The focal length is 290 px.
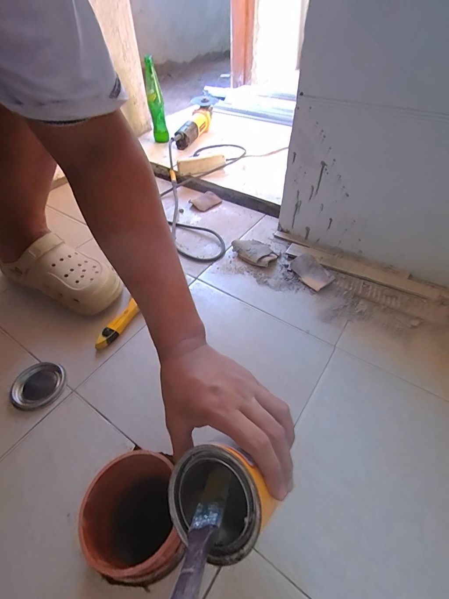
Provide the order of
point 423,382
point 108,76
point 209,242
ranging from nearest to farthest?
point 108,76 < point 423,382 < point 209,242

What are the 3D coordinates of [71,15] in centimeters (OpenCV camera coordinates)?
(-11.5, -21.3, 21.8)

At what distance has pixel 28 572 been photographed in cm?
30.0

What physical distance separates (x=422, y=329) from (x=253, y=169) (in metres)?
0.631

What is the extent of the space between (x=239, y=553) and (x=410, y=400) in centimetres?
32.5

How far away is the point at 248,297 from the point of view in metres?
0.565

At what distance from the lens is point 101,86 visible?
25.8cm

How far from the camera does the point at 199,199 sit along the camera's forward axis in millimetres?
784

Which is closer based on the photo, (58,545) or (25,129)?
(58,545)

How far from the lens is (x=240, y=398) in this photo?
267mm

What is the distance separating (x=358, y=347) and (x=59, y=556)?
0.475m

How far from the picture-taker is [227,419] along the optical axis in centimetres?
25.0

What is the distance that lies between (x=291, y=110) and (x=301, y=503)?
120.0 cm

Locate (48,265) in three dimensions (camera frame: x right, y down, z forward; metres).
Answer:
(-0.310, -0.060, 0.511)

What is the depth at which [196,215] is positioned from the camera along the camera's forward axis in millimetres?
767

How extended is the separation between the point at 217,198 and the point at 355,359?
0.549m

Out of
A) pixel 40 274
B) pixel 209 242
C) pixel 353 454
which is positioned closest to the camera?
pixel 353 454

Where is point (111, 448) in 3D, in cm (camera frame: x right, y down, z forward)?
(-15.0, 19.7, 38.5)

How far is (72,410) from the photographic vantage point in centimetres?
41.8

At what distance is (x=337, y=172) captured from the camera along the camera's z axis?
0.543 meters

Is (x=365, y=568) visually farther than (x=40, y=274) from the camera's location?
No

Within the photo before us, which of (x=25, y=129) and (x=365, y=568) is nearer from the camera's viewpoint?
(x=365, y=568)

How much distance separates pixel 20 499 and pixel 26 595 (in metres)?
0.092
